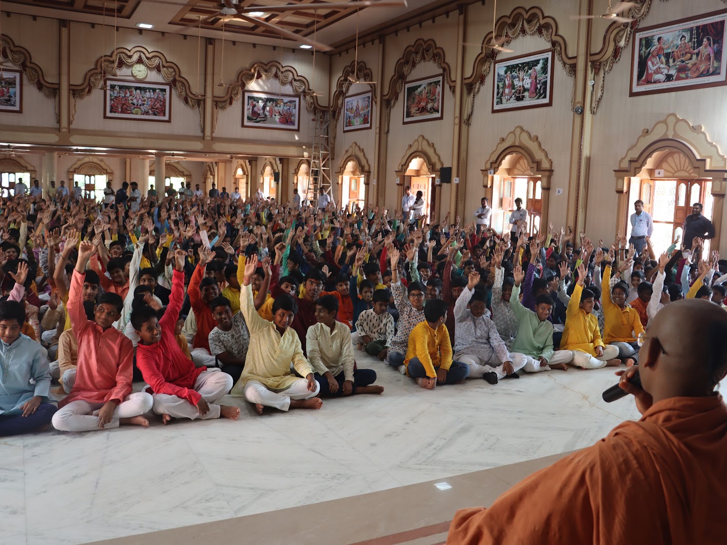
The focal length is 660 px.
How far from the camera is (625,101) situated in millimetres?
11187

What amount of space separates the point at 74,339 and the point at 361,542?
114 inches

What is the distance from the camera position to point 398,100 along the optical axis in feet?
56.9

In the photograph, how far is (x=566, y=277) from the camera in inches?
281

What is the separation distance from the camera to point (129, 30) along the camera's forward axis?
59.1ft

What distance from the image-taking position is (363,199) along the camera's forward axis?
62.5 ft

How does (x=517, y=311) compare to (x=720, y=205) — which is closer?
(x=517, y=311)

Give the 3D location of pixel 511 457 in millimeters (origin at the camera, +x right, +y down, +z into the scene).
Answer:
(824, 1028, 3637)

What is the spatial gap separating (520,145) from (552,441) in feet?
34.0

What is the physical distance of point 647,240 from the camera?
30.7ft

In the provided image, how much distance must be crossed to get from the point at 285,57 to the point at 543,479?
65.8 feet

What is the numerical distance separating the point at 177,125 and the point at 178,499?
17419 mm

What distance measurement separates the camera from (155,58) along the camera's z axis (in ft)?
60.4

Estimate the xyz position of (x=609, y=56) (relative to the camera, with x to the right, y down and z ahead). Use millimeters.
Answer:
(4283, -3749, 11368)

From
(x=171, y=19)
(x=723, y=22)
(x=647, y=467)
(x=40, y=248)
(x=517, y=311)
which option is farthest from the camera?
(x=171, y=19)

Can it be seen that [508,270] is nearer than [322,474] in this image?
No

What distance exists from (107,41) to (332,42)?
6282 mm

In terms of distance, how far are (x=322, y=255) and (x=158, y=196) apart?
10889 millimetres

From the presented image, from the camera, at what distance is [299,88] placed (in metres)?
20.0

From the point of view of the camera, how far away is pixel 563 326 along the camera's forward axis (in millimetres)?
6338

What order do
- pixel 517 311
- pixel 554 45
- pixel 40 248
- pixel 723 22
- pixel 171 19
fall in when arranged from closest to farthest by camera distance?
pixel 517 311 → pixel 40 248 → pixel 723 22 → pixel 554 45 → pixel 171 19

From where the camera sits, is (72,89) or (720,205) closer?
(720,205)

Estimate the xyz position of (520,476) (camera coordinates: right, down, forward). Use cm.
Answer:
(77, 100, 319)
